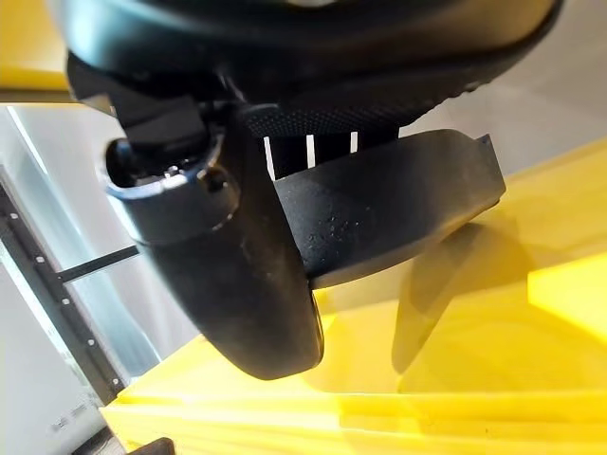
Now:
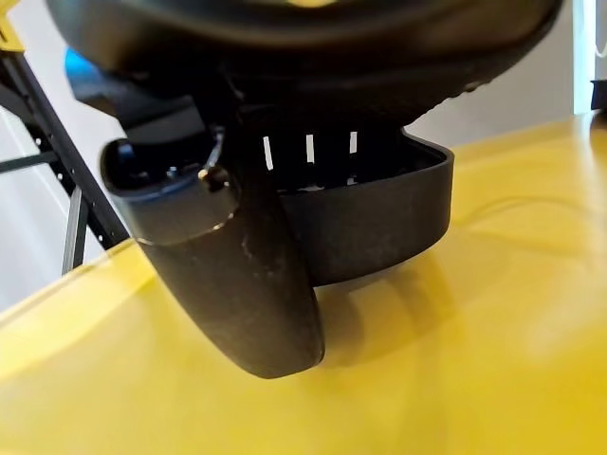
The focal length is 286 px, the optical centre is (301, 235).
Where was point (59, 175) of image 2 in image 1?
hidden
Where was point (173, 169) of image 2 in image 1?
on the gripper
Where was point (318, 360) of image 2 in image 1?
on the gripper
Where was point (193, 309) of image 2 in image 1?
on the gripper
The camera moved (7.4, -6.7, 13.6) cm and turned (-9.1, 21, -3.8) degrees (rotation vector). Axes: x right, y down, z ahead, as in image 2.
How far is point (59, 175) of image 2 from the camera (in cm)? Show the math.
Match in image 1: hidden, so can't triangulate
Depth by eye: about 52.1 cm
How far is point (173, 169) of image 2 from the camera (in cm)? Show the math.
Match in image 1: it moves with the camera, so can't triangulate
Depth by eye: about 5.8 cm
